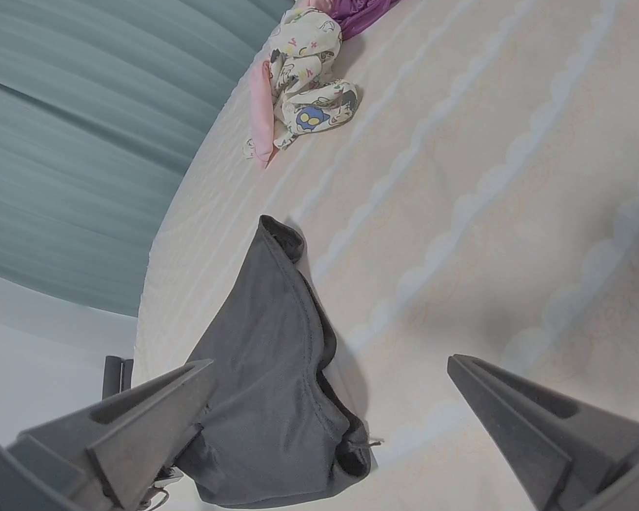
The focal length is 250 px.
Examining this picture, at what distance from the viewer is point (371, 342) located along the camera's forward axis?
0.171 meters

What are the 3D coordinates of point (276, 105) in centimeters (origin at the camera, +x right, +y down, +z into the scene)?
(-6.3, -21.4, 32.4)

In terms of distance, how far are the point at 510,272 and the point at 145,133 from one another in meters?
1.800

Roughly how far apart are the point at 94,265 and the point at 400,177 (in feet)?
8.152

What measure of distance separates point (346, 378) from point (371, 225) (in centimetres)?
11.8

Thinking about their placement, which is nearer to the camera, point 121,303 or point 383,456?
point 383,456

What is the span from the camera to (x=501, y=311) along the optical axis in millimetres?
113

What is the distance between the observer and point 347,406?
0.168 metres

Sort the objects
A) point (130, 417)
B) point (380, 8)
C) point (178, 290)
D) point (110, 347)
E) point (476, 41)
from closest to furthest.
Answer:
point (130, 417), point (476, 41), point (380, 8), point (178, 290), point (110, 347)

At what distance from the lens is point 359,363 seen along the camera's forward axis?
0.173 m

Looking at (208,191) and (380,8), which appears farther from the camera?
(208,191)

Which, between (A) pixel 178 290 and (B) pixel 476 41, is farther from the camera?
(A) pixel 178 290

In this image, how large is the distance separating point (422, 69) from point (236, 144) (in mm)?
513

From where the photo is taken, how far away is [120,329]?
2.037 meters

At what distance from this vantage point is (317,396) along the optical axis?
0.165 m

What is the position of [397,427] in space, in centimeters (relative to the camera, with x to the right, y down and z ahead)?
(4.7, 10.7, 13.7)

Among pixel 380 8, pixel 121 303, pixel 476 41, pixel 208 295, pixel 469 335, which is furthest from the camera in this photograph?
pixel 121 303

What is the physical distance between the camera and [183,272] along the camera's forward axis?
60.6cm

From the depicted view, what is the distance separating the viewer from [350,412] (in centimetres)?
16.4

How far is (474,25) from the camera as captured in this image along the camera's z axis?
0.158m

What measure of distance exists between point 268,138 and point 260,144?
2.4 cm

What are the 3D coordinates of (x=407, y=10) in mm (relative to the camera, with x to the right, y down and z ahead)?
(117, -327, 239)

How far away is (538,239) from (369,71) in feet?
0.890
